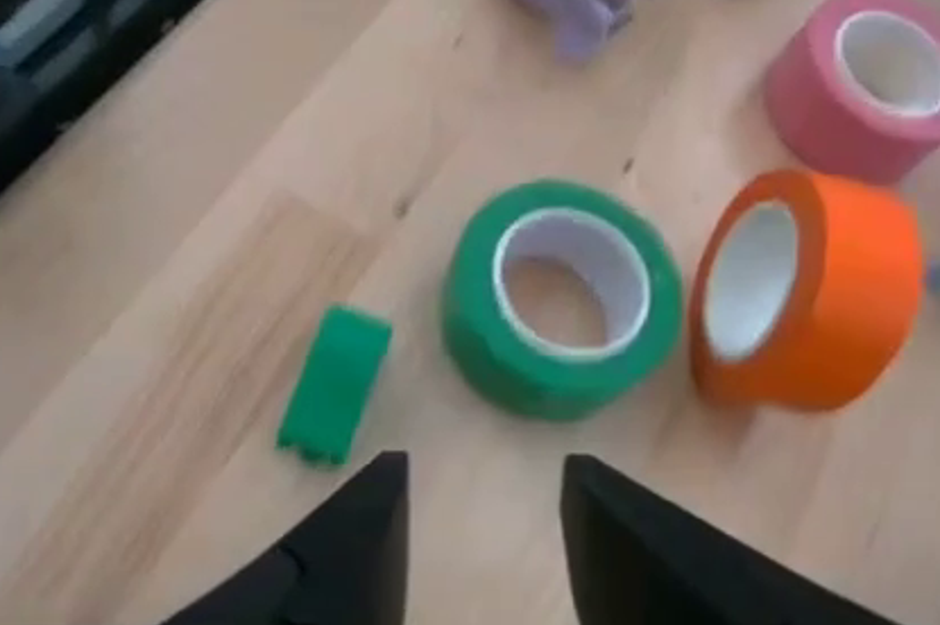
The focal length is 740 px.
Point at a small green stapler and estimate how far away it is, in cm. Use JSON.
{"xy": [334, 386], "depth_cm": 17.8}
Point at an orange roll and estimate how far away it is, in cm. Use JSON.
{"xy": [802, 286], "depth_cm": 16.7}
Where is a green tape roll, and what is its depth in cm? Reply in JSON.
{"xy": [560, 295], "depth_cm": 21.4}
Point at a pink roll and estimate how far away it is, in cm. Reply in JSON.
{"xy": [870, 82], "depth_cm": 24.9}
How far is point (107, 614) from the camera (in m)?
0.169
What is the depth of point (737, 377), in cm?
18.7
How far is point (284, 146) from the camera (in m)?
0.220
